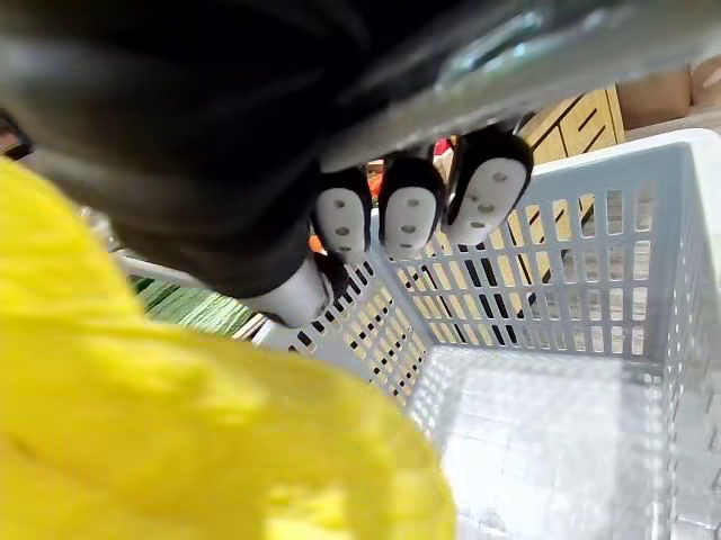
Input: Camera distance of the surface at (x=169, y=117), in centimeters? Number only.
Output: 4.5
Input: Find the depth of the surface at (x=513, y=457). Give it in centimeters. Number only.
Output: 27.5
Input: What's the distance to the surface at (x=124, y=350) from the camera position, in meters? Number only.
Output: 0.081
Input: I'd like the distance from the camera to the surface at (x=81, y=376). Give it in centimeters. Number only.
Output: 7.4
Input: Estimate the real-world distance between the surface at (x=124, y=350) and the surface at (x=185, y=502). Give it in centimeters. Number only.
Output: 4.4
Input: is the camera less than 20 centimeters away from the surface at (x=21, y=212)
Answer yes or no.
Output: yes
